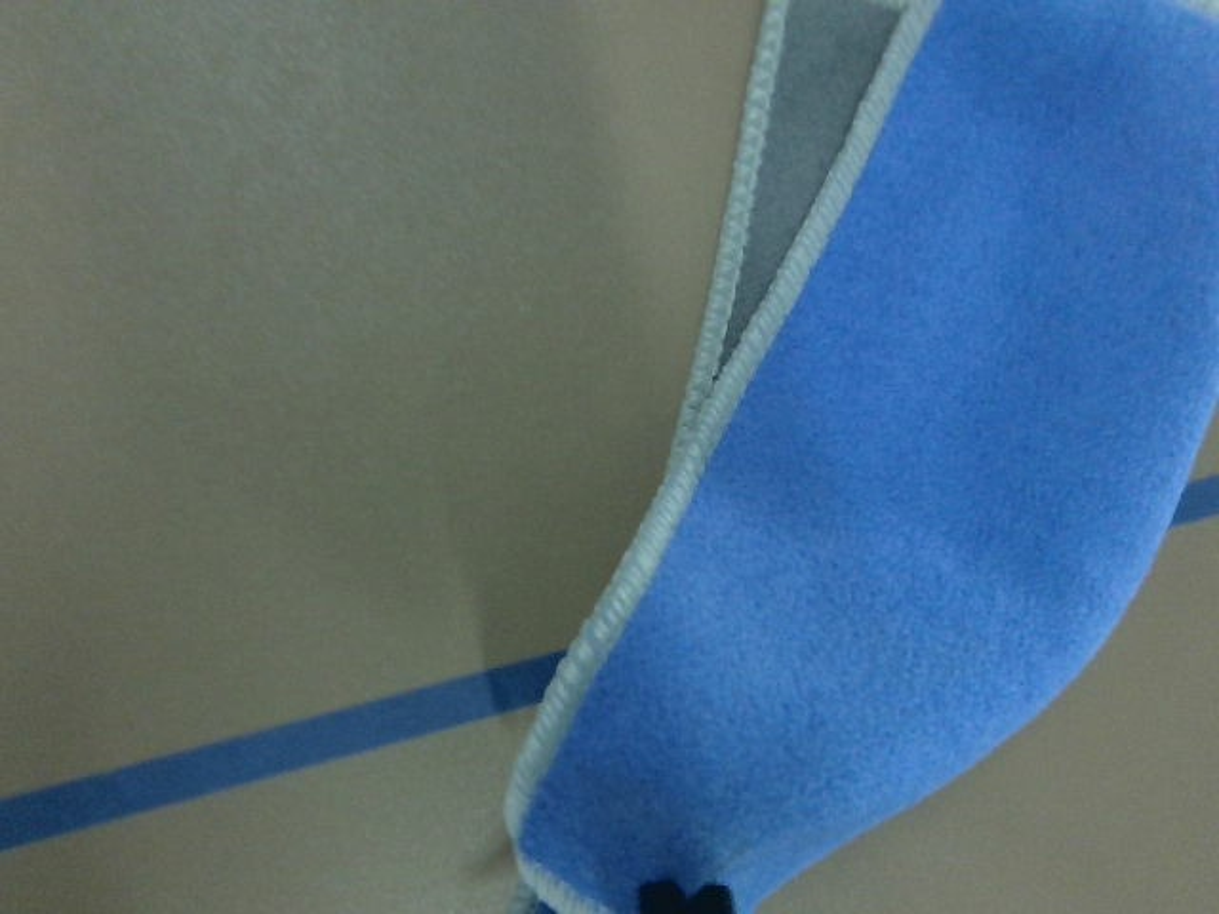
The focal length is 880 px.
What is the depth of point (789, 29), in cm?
19.5
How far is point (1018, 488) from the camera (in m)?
0.191
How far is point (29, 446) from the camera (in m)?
0.171
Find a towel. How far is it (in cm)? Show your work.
Position in the image: (894, 551)
Opposite edges: (688, 396), (1156, 551)
Span in the image = √((1156 - 688)² + (551 - 396)²) = 493 px
Physical span ≈ 10.8 cm
Distance = focal length · physical span / span in the image = 880 · 10.8 / 493 = 19.3 cm
